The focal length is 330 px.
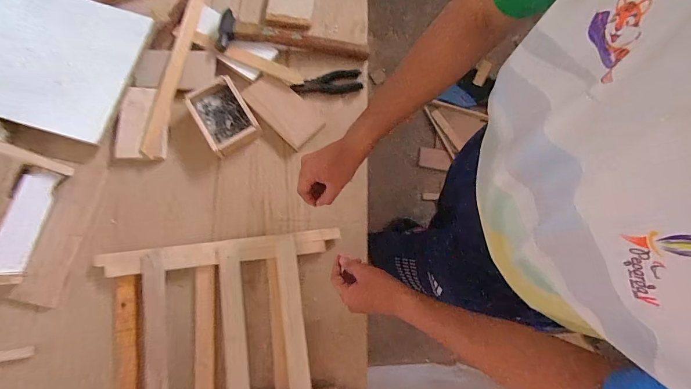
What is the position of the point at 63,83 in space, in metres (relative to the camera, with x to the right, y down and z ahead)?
(-0.558, -0.220, 0.662)

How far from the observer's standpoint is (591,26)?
22.6cm

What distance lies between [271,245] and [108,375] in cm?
34.2

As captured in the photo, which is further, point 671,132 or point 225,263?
point 225,263

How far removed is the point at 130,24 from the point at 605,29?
79.0 cm

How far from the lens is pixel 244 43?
0.68m

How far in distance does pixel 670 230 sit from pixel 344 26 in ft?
2.33

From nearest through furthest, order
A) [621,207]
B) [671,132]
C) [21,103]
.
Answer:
[671,132]
[621,207]
[21,103]

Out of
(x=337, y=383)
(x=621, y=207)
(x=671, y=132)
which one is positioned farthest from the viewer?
(x=337, y=383)

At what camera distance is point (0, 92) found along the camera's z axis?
628mm

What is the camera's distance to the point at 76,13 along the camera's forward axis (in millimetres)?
658

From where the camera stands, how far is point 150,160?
0.64 m

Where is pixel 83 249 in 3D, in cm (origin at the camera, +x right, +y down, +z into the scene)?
(-47.4, 10.0, 60.5)

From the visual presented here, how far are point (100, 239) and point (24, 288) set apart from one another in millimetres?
143

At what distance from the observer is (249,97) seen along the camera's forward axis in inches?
25.82

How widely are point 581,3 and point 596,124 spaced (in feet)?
0.28

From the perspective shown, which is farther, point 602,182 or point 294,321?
point 294,321

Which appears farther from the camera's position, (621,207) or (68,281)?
(68,281)

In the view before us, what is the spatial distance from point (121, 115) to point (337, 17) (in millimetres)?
486

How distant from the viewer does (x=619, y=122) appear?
8.13 inches

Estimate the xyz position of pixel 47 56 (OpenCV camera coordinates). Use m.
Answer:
(-0.582, -0.270, 0.654)

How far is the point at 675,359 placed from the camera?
0.654 feet

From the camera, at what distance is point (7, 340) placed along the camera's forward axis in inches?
22.48
